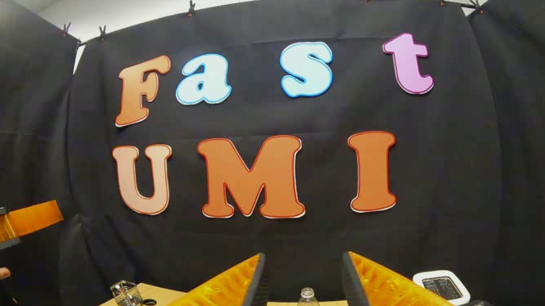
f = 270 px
From the camera, how far is point (x=114, y=248) (cm)? No need to be exact.
Answer:
84
Can you see whether point (x=136, y=292) or point (x=112, y=132) is farther from the camera?
Answer:
point (x=112, y=132)
I'd like the distance from the camera to point (x=250, y=251). In cm, please. No need to be exact.
Answer:
81
Measure how far point (x=250, y=251) and point (x=248, y=249) are from each other. In cm, please. No need to be exact.
Answer:
1
200 cm — is point (x=239, y=78) closer than that to the camera?
Answer:
Yes.
what is distance of point (x=322, y=257) to the camera
In cm, please. No need to be exact.
Answer:
79
Find the distance between point (x=239, y=78) and point (x=322, y=257). In cm, please. No need to be exact.
Answer:
74
